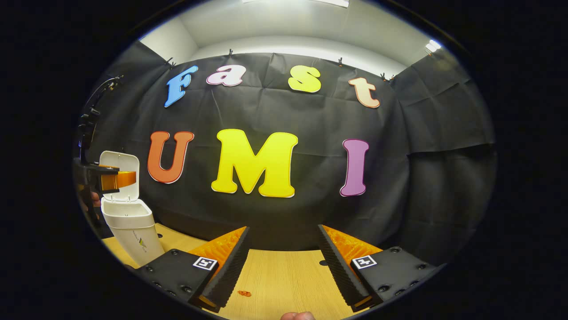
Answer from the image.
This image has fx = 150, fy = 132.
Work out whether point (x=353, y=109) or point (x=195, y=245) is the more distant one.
point (x=353, y=109)
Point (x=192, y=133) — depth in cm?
approximately 55.7 centimetres
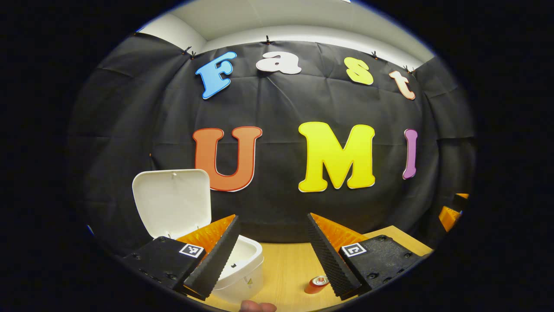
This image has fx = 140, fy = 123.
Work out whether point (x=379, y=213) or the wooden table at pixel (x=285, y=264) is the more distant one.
point (x=379, y=213)
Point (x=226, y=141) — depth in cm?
approximately 54.3 centimetres
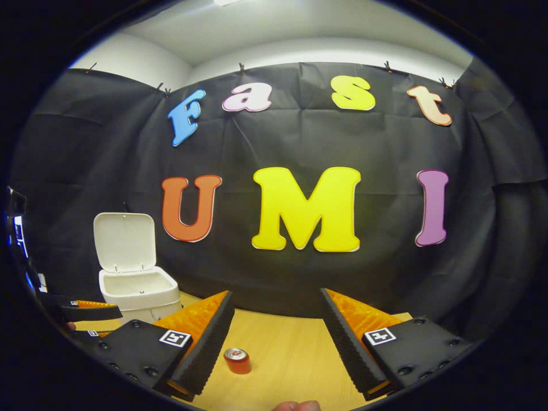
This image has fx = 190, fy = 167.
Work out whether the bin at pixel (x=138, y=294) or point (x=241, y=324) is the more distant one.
point (x=241, y=324)
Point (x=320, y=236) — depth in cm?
approximately 53.5 centimetres
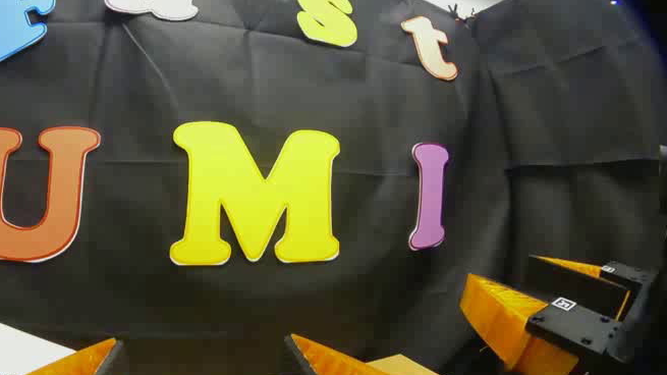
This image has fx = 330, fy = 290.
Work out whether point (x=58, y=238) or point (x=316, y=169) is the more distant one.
point (x=316, y=169)
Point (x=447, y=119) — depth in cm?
approximately 86.0 centimetres
